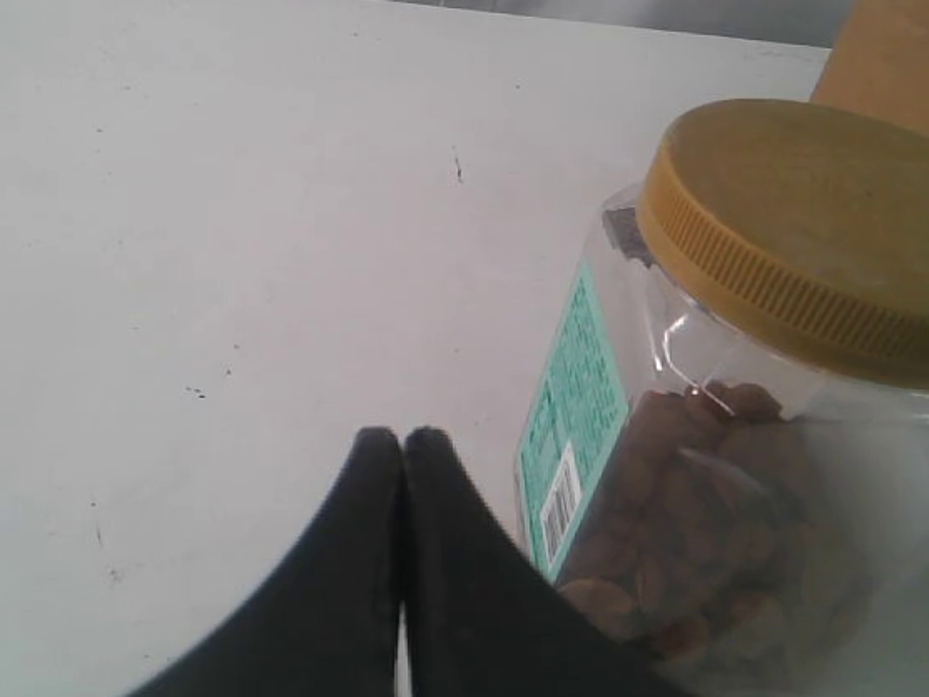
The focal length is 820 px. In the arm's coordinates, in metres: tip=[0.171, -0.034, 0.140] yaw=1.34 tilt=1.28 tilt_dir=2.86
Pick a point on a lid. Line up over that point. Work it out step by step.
Lid: pixel (786, 209)
Where the gripper would land: below the picture
Error right in the picture: about 0.084 m
Error up in the picture: about 0.076 m
Picture right, in the arm's axes = (cos(yaw), sin(yaw)) = (cos(1.34), sin(1.34)) = (0.229, 0.973)
Picture up, in the arm's axes = (-sin(yaw), cos(yaw)) = (-0.973, 0.229)
Move = error right * picture right + error up * picture up = 0.084 * (0.229, 0.973) + 0.076 * (-0.973, 0.229) = (-0.055, 0.099) m
Target = tip + move = (0.171, -0.034) + (-0.055, 0.099) = (0.116, 0.065) m
Distance to move = sqrt((-0.055)^2 + 0.099^2) = 0.113 m
Lined up already (within 0.02 m)? 0.113 >= 0.02, so no
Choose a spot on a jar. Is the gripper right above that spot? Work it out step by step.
Jar: pixel (722, 457)
Where the gripper would land: below the picture
Error right in the picture: about 0.079 m
Error up in the picture: about 0.047 m
Picture right, in the arm's axes = (cos(yaw), sin(yaw)) = (cos(1.34), sin(1.34)) = (0.229, 0.973)
Picture up, in the arm's axes = (-sin(yaw), cos(yaw)) = (-0.973, 0.229)
Move = error right * picture right + error up * picture up = 0.079 * (0.229, 0.973) + 0.047 * (-0.973, 0.229) = (-0.028, 0.088) m
Target = tip + move = (0.171, -0.034) + (-0.028, 0.088) = (0.143, 0.054) m
Distance to move = sqrt((-0.028)^2 + 0.088^2) = 0.092 m
Lined up (within 0.02 m)? 0.092 >= 0.02, so no
